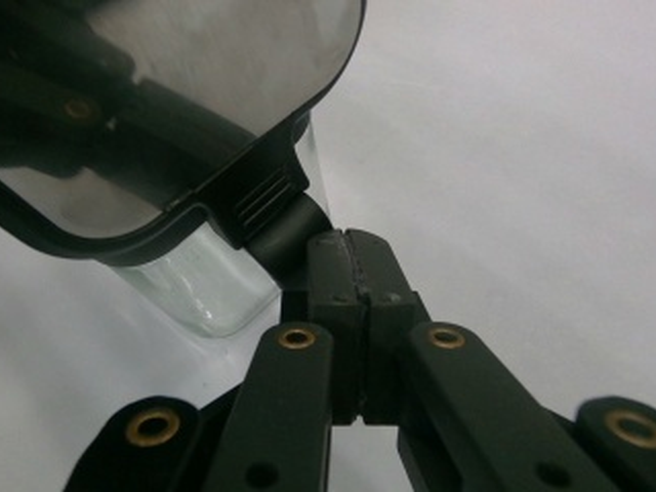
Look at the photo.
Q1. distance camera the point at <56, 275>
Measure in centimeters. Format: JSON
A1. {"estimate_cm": 18.8}

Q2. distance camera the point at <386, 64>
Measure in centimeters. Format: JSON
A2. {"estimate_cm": 21.8}

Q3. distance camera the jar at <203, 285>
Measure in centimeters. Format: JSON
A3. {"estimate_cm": 17.5}

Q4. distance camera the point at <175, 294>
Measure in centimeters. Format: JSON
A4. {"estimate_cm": 17.5}

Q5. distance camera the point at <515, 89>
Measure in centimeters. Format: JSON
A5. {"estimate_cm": 19.8}

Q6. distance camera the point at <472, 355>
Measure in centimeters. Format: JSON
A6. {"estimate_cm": 6.9}

